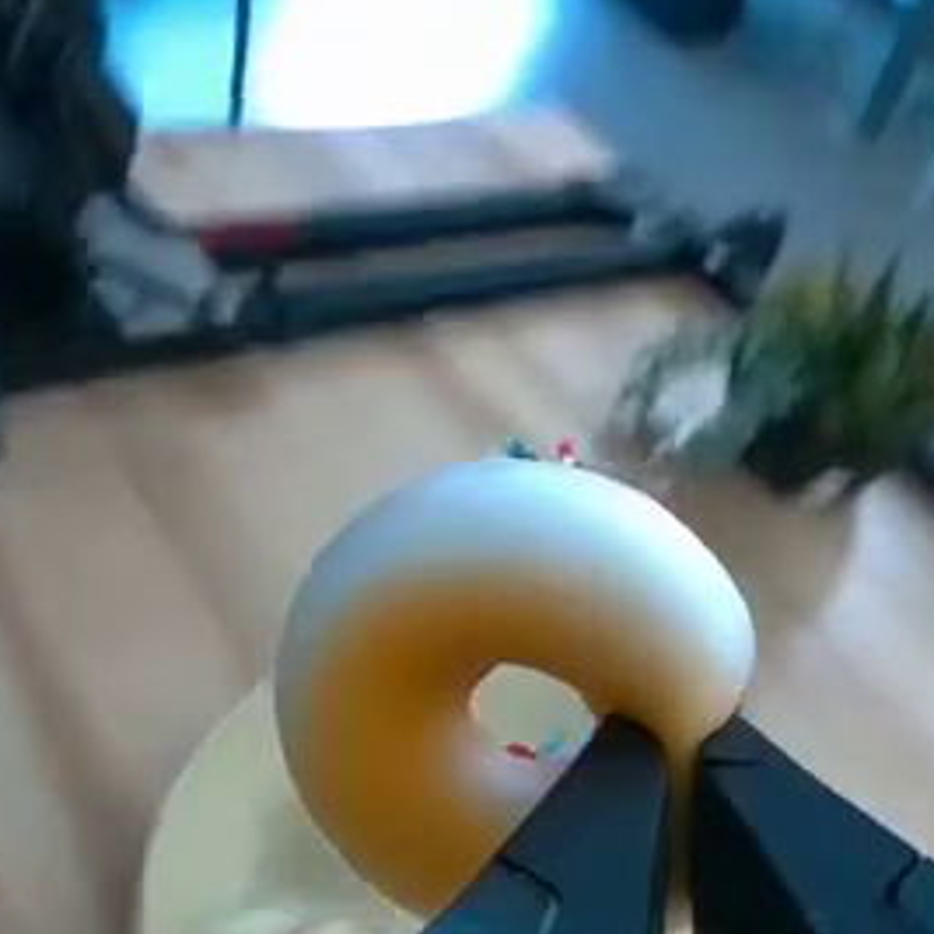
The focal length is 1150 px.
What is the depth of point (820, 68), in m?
3.313
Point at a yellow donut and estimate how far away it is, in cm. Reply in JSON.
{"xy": [515, 564], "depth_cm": 10.1}
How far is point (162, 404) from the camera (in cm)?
45.9
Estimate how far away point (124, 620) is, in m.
0.384
